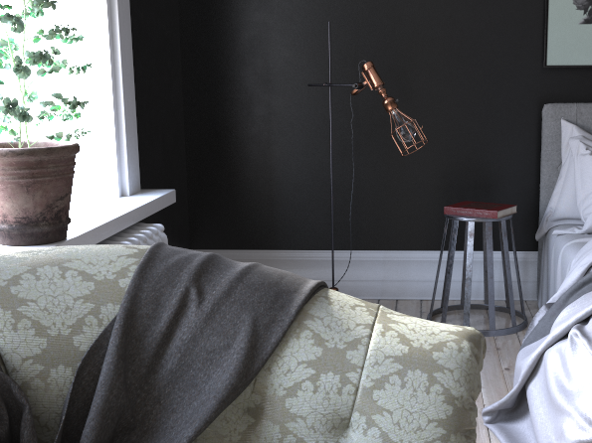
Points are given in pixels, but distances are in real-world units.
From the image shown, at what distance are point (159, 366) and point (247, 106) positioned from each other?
4.18 meters

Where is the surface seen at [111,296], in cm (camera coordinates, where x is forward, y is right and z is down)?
(178, -36, 15)

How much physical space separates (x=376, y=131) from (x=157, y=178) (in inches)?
56.6

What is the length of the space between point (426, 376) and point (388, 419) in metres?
0.12

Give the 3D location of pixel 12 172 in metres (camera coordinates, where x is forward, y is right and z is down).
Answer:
(3.06, -0.94, -0.16)

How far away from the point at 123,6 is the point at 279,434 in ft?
9.96

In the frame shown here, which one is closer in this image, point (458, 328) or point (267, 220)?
point (458, 328)

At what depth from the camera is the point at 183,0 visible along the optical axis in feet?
18.9

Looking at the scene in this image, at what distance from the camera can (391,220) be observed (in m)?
5.82

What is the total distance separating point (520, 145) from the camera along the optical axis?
221 inches

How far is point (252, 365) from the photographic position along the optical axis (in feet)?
5.83

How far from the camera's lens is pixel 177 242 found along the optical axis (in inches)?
226

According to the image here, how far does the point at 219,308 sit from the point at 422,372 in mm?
435

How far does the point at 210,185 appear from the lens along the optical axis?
5949mm

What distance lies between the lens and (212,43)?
5.79 m

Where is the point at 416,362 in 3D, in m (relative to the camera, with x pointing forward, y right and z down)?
(1.79, 0.25, 0.29)

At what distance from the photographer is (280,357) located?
181 cm

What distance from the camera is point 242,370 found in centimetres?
176

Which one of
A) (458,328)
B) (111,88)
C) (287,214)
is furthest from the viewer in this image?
(287,214)

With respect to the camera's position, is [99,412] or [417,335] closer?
[99,412]

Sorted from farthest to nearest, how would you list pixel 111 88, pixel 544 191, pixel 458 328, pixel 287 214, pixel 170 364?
pixel 287 214, pixel 544 191, pixel 111 88, pixel 458 328, pixel 170 364

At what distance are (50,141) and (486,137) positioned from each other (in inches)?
123

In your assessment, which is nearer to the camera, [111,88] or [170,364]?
[170,364]
